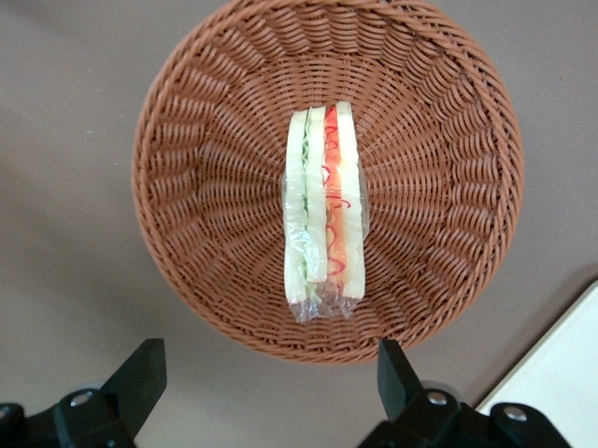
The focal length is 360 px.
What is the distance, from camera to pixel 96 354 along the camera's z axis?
0.403 m

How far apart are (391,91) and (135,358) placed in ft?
0.834

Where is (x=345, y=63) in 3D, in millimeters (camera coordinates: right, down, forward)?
(34, -130, 282)

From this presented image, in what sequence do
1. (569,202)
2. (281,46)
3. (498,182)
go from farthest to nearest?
(569,202) → (281,46) → (498,182)

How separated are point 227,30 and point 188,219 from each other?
15.7 cm

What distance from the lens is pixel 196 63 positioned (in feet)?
0.852

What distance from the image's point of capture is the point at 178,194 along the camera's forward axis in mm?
313

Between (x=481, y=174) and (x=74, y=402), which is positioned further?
(x=481, y=174)

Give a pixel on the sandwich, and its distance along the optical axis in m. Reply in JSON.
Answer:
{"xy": [322, 217], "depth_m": 0.227}

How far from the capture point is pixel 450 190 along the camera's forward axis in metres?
0.300

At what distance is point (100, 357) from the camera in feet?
1.328

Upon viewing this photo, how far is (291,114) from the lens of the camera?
0.293m

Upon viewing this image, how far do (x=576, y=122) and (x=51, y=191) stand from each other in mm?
472

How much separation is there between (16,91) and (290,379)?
0.383m

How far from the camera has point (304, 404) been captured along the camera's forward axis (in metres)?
0.394

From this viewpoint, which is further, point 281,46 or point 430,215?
point 430,215

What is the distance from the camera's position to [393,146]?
29.4cm

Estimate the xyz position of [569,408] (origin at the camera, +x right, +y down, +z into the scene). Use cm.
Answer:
(26.6, 17.9, 35.9)
